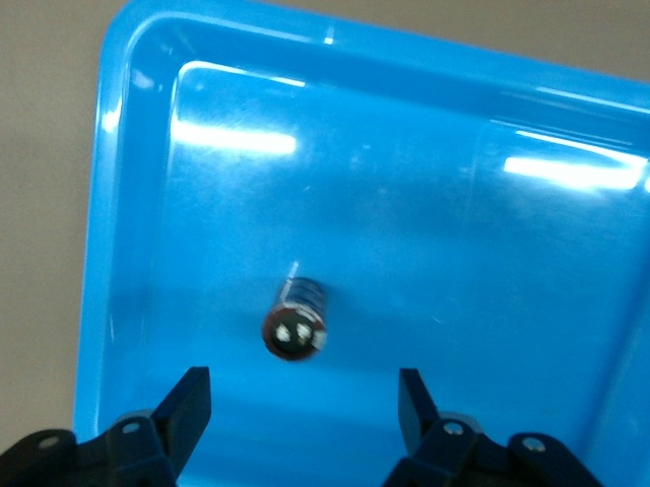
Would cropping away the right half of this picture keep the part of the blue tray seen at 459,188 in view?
no
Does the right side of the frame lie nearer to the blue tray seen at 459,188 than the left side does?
yes
